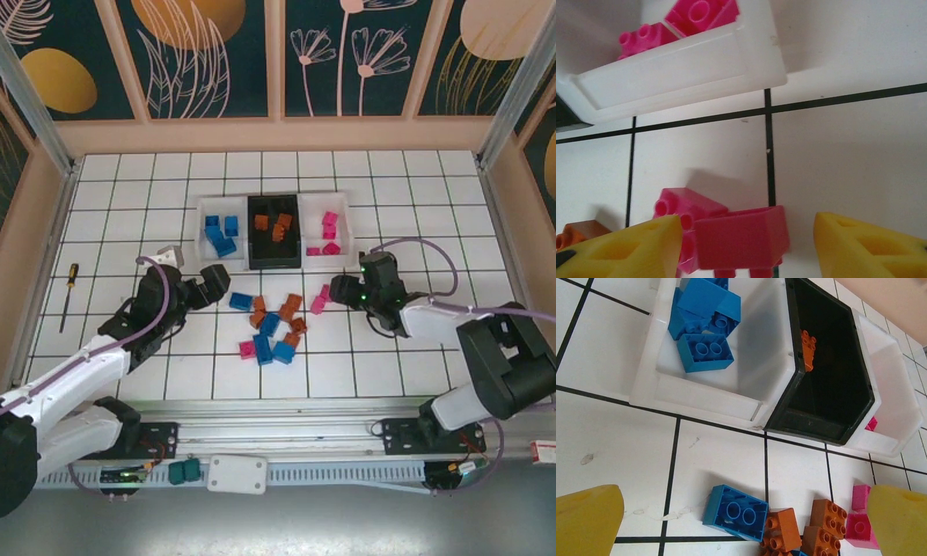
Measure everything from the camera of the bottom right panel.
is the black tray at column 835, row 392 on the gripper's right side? Yes
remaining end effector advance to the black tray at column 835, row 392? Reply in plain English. To be level with the black tray at column 835, row 392, the gripper must still advance 22.1 cm.
